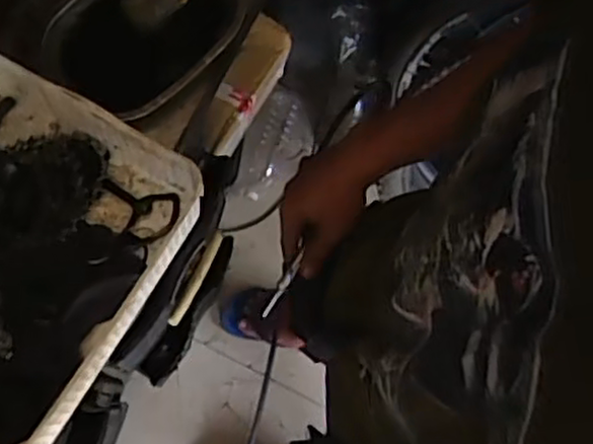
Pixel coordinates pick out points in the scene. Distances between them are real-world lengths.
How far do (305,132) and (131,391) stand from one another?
0.662 meters

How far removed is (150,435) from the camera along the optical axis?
4.540ft

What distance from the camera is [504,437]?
29.5 cm

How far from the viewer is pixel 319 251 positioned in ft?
2.387

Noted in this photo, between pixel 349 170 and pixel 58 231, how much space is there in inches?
10.65

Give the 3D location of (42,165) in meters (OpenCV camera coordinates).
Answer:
(-0.230, -0.050, 0.615)

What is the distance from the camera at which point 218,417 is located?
141.3cm

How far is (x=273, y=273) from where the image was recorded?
58.49 inches

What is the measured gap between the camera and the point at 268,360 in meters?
1.436

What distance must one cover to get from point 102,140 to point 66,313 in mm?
155

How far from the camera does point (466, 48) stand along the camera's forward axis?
131.4 cm

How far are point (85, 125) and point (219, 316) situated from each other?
0.898 m

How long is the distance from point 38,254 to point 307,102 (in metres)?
1.028

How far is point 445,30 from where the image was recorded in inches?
47.94

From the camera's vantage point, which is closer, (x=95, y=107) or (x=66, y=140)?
(x=95, y=107)

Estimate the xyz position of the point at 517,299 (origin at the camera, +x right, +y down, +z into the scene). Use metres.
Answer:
(0.095, 0.033, 0.330)

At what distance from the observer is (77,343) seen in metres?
0.584

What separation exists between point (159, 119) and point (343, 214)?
200 millimetres

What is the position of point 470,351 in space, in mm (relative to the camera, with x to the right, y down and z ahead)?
(79, 59, 350)
